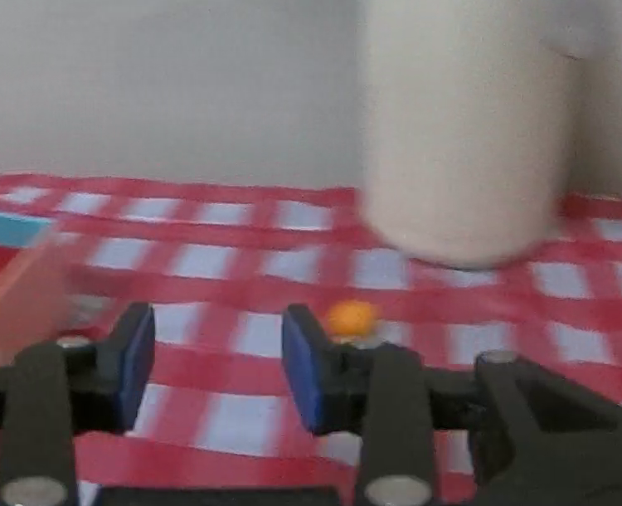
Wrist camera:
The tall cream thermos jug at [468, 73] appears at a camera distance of 30 cm.
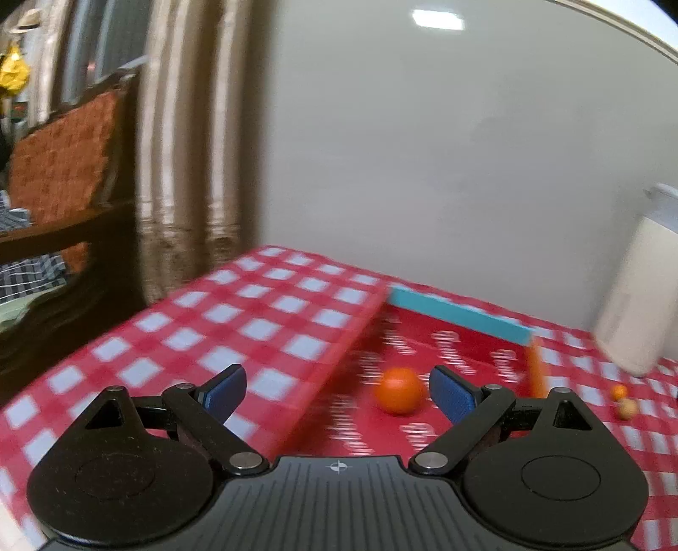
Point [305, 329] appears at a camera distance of 35 cm.
